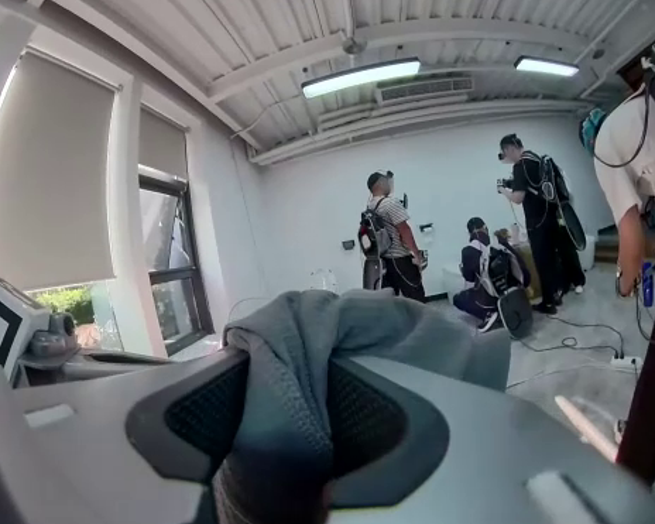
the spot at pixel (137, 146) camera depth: 0.94 meters
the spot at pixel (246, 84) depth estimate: 1.48 meters
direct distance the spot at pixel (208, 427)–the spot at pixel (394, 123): 3.31 meters
